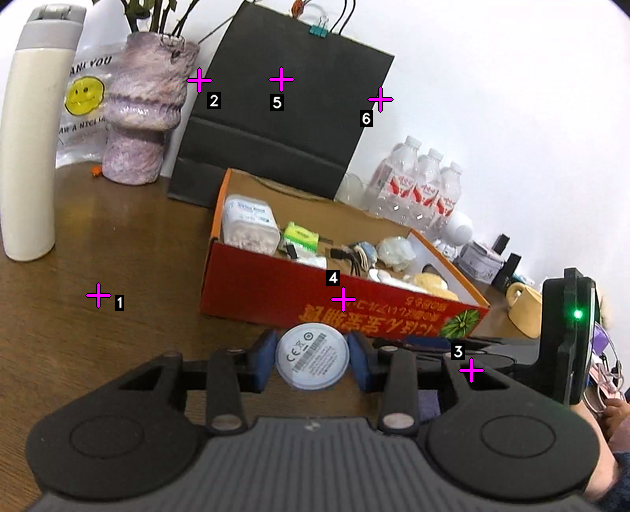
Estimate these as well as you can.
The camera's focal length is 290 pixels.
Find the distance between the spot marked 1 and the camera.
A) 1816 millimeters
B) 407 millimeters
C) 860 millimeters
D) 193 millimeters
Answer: D) 193 millimeters
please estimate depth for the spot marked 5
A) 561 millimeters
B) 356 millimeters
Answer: B) 356 millimeters
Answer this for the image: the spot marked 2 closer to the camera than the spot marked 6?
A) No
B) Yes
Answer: B) Yes
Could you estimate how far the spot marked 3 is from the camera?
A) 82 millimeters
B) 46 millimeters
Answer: A) 82 millimeters
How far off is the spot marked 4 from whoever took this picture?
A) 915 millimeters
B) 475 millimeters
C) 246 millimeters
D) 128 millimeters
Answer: C) 246 millimeters
